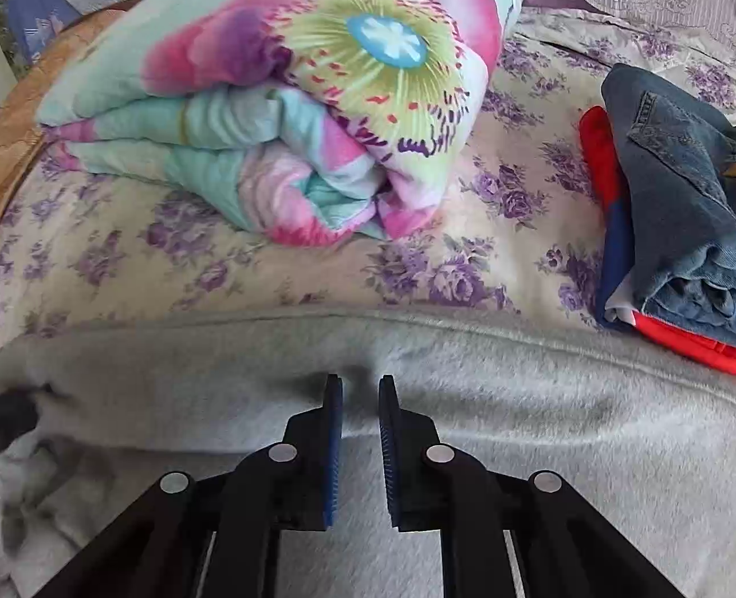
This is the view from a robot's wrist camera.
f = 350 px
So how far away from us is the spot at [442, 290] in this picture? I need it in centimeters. 16.4 cm.
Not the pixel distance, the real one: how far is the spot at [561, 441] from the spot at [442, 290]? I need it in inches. 3.5 in.
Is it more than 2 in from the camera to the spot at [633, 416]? Yes.
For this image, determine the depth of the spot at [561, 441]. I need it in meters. 0.128 m.
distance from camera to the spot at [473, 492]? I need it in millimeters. 63 mm.
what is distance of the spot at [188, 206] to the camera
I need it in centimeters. 20.3 cm.
